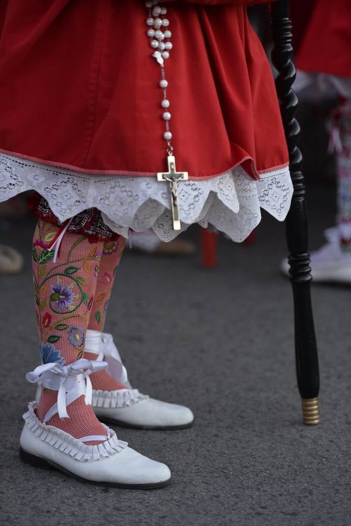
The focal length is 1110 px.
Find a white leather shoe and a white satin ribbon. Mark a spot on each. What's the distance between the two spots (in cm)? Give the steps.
White leather shoe: pixel (75, 450), depth ≈ 182.4 cm
White satin ribbon: pixel (66, 383), depth ≈ 183.6 cm
Offset across the image ≈ 11.1 cm
Depth offset = 183.6 − 182.4 = 1.2 cm
Distance = √(offset across the image² + depth offset²) = √(11.1² + 1.2²) = 11.2 cm
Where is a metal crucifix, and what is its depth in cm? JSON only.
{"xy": [174, 187], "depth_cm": 170.0}
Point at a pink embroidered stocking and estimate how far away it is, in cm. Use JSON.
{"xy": [65, 314], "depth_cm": 181.1}
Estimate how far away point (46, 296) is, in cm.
181.2
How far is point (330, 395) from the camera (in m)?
2.224
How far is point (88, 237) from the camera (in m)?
1.810
